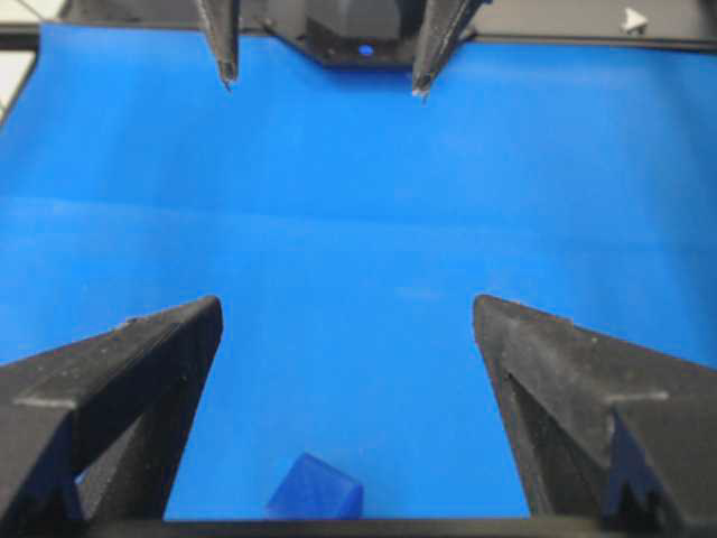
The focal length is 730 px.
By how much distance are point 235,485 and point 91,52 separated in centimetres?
45.1

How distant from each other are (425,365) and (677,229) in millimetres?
232

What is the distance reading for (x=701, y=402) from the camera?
0.09 meters

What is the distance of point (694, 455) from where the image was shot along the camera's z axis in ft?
0.26

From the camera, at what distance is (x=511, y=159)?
1.925 feet

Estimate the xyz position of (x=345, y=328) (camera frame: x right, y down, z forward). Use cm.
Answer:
(-0.5, 3.3, 48.0)

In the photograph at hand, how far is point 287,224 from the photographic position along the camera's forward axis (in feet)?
1.77

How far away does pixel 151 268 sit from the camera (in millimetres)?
505

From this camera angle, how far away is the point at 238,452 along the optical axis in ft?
1.38

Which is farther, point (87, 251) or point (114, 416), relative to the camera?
point (87, 251)

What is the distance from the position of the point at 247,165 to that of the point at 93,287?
6.26 inches

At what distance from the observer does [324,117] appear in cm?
61.8

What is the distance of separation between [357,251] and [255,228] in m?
0.08

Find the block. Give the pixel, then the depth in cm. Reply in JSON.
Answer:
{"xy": [316, 490], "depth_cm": 35.9}

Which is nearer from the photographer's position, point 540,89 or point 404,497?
point 404,497

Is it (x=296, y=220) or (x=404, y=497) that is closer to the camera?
(x=404, y=497)

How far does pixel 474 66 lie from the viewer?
2.163 feet

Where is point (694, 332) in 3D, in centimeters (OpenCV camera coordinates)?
(22.9, 3.6, 48.9)
